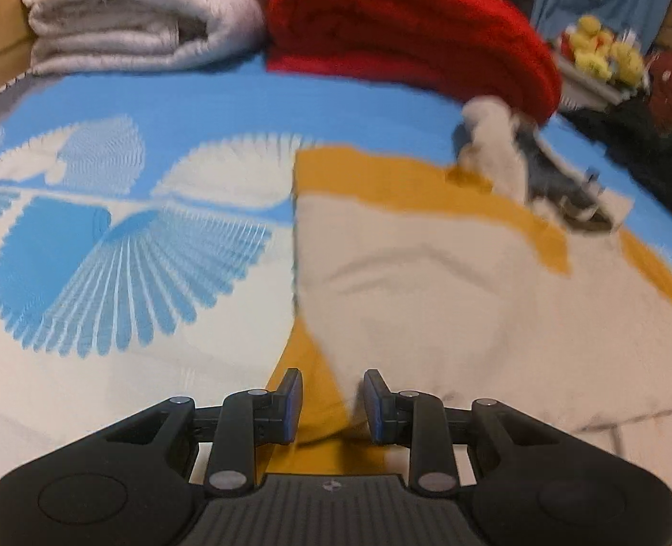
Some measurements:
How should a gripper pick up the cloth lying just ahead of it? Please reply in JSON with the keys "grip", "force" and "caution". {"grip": "pinch a raised fold or a free edge between the two fingers", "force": "light but firm enough that the fabric does not slip", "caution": "lift slowly and avoid catching the sheet underneath"}
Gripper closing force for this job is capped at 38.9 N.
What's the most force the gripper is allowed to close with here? The closing force is capped at 38.9 N.
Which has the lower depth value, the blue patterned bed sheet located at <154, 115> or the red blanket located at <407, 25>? blue patterned bed sheet
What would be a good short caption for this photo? A robot gripper reaches toward a piece of fabric laid out on a bed.
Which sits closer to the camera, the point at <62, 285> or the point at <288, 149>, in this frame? point at <62, 285>
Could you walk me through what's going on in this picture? A black two-fingered gripper points toward a pale cloth with mustard-yellow trim, spread on a blue and white patterned sheet. A rolled or folded red blanket and a whitish one lie at the back. On the right there are some dark fabric and a few small yellow and red things that look like soft toys.
